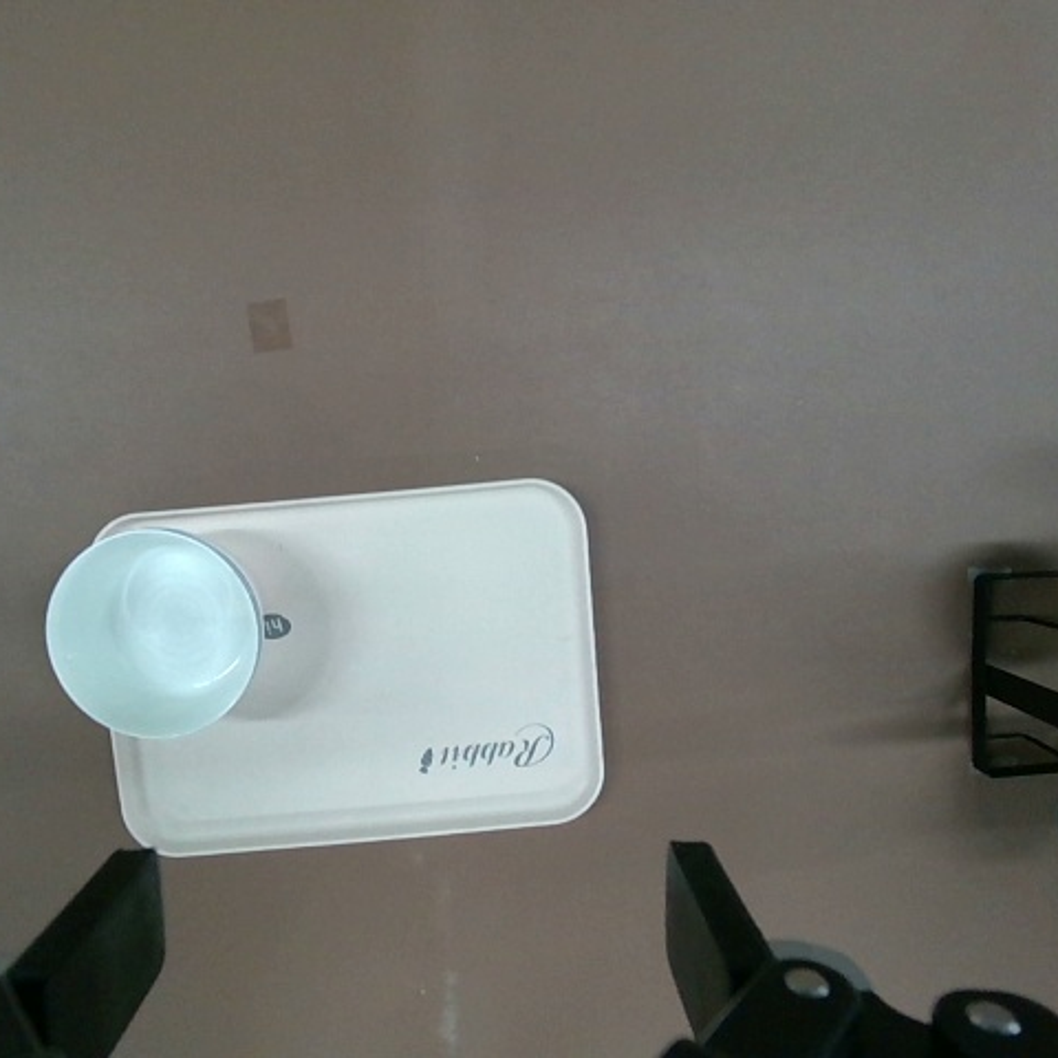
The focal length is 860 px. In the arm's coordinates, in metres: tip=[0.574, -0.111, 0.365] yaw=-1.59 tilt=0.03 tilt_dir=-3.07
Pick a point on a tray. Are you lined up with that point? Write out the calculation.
Tray: pixel (417, 704)
Going straight down, the gripper lands at: (454, 565)
Gap right in the picture ~ -0.025 m
Gap up in the picture ~ -0.089 m
Picture right, in the arm's axes = (cos(yaw), sin(yaw)) = (cos(-1.59), sin(-1.59)) = (-0.019, -1.000)
Picture up, in the arm's axes = (-sin(yaw), cos(yaw)) = (1.000, -0.019)
Move = gap right * picture right + gap up * picture up = -0.025 * (-0.019, -1.000) + (-0.089) * (1.000, -0.019) = (-0.089, 0.027) m
New position = tip + move = (0.574, -0.111) + (-0.089, 0.027) = (0.485, -0.084) m
Distance to move = sqrt((-0.089)**2 + 0.027**2) = 0.093 m
Lined up (within 0.02 m)? 0.093 >= 0.02, so no
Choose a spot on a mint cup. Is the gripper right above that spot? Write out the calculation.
Mint cup: pixel (153, 627)
Going straight down, the gripper lands at: (454, 565)
Gap right in the picture ~ -0.184 m
Gap up in the picture ~ -0.032 m
Picture right, in the arm's axes = (cos(yaw), sin(yaw)) = (cos(-1.59), sin(-1.59)) = (-0.019, -1.000)
Picture up, in the arm's axes = (-sin(yaw), cos(yaw)) = (1.000, -0.019)
Move = gap right * picture right + gap up * picture up = -0.184 * (-0.019, -1.000) + (-0.032) * (1.000, -0.019) = (-0.029, 0.185) m
New position = tip + move = (0.574, -0.111) + (-0.029, 0.185) = (0.545, 0.074) m
Distance to move = sqrt((-0.029)**2 + 0.185**2) = 0.187 m
Lined up (within 0.02 m)? 0.187 >= 0.02, so no
